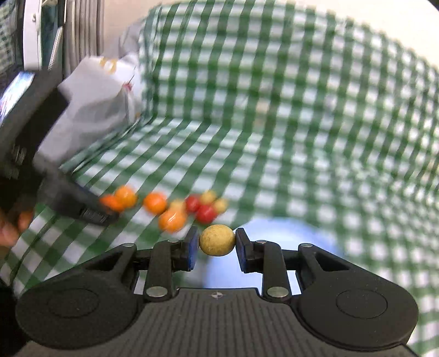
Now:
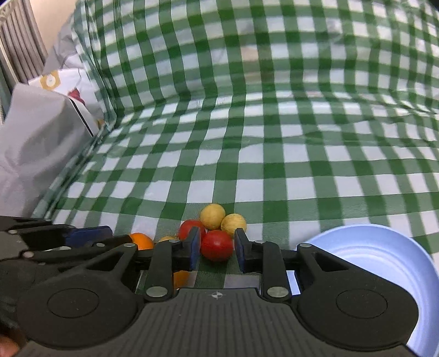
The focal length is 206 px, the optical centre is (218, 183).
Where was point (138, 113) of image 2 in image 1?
[167, 120]
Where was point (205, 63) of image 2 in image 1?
[230, 102]
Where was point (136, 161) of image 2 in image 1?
[161, 154]
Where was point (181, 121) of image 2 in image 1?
[200, 138]
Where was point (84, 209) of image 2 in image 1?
[113, 173]
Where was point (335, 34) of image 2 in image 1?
[328, 109]
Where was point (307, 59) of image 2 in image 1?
[301, 122]
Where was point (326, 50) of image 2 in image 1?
[318, 119]
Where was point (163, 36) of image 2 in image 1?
[208, 71]
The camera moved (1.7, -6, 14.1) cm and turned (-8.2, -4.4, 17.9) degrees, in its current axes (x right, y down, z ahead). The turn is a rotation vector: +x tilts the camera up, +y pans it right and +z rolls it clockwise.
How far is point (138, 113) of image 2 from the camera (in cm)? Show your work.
Same point in image 1: (167, 120)
Lens distortion: too large to triangulate
Estimated depth ≈ 46.5 cm
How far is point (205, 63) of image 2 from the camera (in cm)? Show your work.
Same point in image 1: (230, 102)
Lens distortion: too large to triangulate
Estimated depth ≈ 38.2 cm
